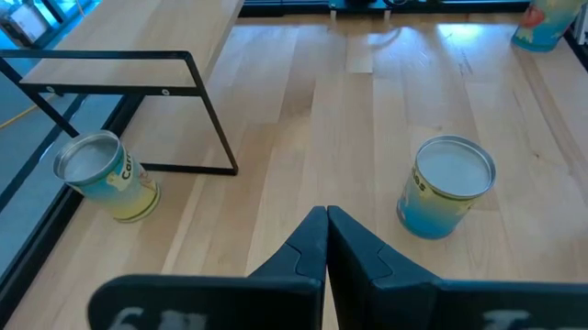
(1) What would a ruler say the yellowish can @ column 106, row 174 is, lengthwise? No need to be exact.
Solution: roughly 5 inches
(2) Could you tell me whether the yellowish can @ column 106, row 174 would fit into a gap 1 inch wide?
Solution: no
(3) Please identify which of the yellowish can @ column 106, row 174 and the blue can @ column 446, row 187 is nearest the camera.
Solution: the blue can
